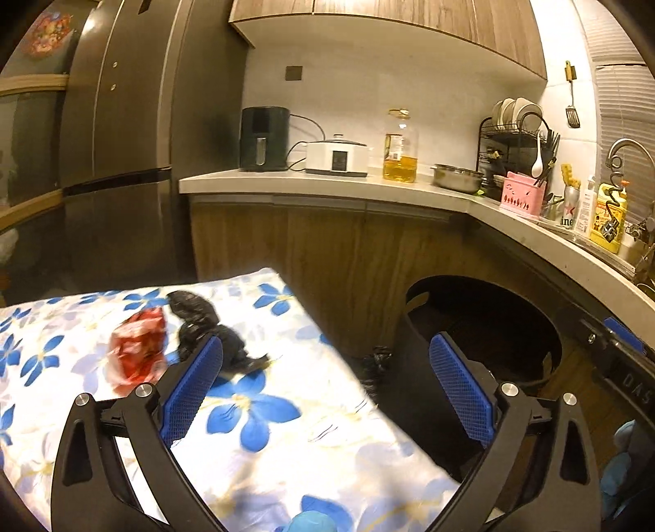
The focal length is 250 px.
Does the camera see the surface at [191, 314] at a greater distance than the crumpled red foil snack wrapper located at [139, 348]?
Yes.
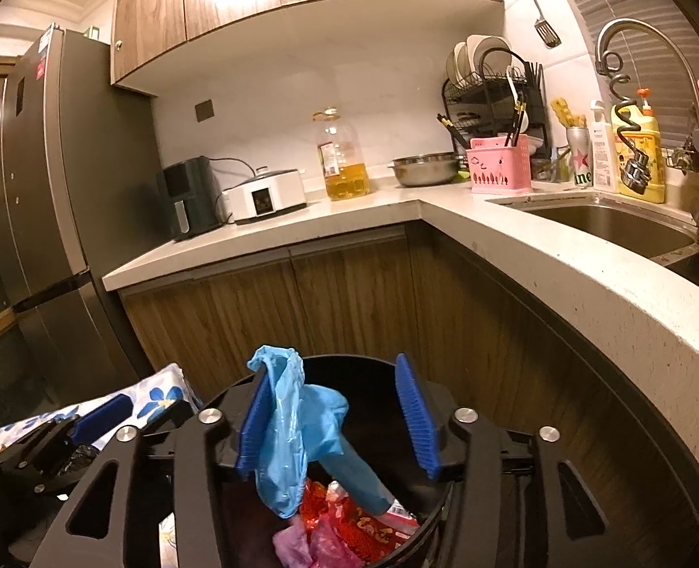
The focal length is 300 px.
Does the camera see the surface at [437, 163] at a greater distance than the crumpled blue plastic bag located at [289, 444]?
Yes.
